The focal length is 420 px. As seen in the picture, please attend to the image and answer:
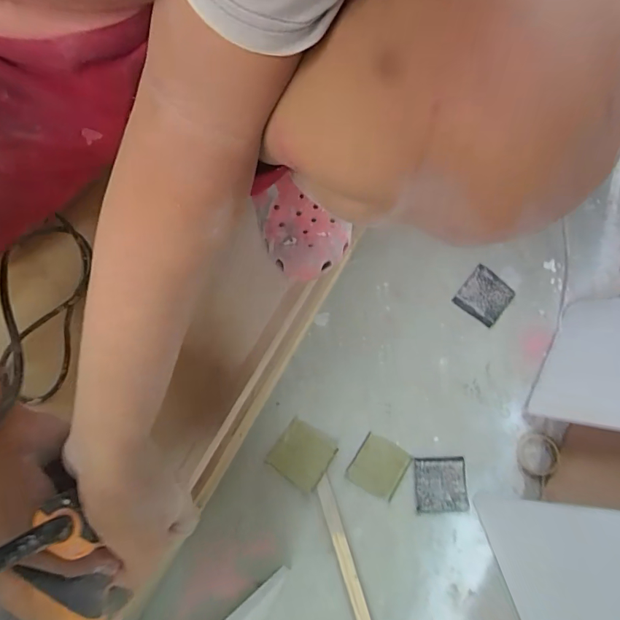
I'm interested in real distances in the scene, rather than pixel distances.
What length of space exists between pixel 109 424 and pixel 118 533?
6.4 centimetres

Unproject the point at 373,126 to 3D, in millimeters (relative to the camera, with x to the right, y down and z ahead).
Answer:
(27, -79, 180)

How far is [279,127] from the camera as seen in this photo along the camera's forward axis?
0.230 m

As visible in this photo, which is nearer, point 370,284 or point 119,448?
point 119,448

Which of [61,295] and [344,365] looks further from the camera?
[344,365]

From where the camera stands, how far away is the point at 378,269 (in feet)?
3.394

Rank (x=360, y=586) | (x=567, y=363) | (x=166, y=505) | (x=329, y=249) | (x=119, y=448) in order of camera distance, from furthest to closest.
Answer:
(x=567, y=363)
(x=360, y=586)
(x=329, y=249)
(x=166, y=505)
(x=119, y=448)

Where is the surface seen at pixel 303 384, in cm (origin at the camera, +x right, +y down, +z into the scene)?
(-1.6, 17.1, 97.0)

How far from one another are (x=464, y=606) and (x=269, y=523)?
437mm

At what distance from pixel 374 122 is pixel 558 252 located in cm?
108.3

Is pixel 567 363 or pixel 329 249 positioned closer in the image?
pixel 329 249

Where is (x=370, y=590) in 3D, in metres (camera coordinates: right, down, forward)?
(0.124, 0.573, 0.855)

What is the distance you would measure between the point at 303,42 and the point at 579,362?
1.200 m

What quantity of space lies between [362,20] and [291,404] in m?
0.841

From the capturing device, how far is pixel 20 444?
266mm

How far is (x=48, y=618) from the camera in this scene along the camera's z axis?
0.860 ft

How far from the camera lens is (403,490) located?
35.84 inches

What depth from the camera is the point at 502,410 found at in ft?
3.161

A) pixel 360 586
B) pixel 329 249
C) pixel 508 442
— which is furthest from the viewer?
pixel 508 442

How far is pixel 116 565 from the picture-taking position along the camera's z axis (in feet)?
0.906

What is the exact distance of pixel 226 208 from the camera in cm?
25.9

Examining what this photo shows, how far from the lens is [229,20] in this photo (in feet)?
0.594

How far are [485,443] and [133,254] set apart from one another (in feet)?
2.985
